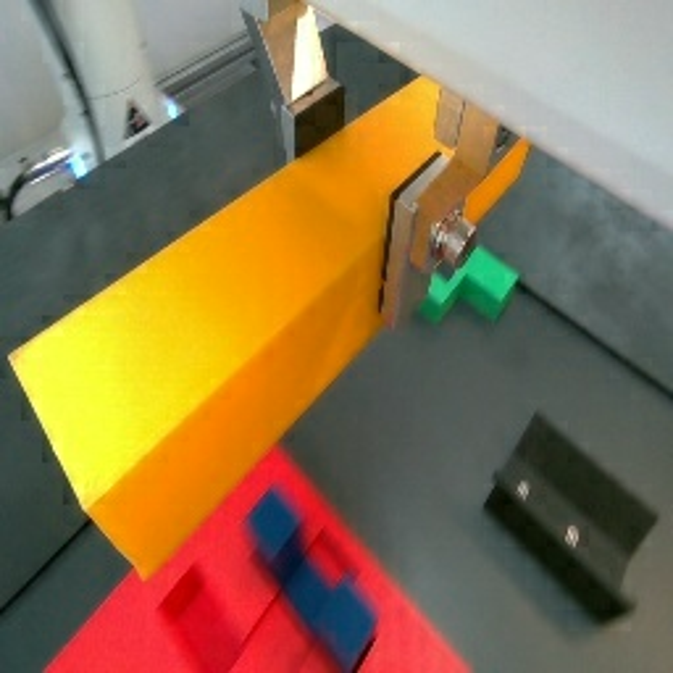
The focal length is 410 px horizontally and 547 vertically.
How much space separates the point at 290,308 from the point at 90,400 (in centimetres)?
5.1

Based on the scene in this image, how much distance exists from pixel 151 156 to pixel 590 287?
0.516 metres

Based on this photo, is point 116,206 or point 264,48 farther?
point 116,206

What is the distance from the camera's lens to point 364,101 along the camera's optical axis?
1.794ft

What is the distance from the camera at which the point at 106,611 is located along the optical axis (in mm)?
311

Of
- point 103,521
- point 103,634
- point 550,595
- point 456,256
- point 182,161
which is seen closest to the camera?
point 103,521

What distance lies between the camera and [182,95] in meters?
0.844

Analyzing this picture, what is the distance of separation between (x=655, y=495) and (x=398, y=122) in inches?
16.95

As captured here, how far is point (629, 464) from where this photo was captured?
1.400 ft

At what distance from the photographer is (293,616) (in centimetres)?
31.9

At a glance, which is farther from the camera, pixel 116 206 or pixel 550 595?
pixel 116 206

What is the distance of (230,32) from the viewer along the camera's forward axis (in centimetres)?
90.9

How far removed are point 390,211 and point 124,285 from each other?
0.079 m

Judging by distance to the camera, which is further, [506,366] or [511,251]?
[511,251]

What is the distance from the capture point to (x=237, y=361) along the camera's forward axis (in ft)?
0.338

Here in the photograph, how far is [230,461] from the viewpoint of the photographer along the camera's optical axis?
11.8 centimetres

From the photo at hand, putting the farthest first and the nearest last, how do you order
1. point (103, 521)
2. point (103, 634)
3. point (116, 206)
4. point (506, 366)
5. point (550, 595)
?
1. point (506, 366)
2. point (116, 206)
3. point (550, 595)
4. point (103, 634)
5. point (103, 521)

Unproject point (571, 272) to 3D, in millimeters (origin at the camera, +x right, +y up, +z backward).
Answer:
(303, 63, -509)

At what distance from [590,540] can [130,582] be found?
1.333 ft

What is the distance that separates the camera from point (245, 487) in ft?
1.171

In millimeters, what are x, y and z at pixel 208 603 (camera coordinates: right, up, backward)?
(-102, -169, -348)

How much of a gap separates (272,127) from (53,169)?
0.343m

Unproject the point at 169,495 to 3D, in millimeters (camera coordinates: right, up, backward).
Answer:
(-40, -29, -103)
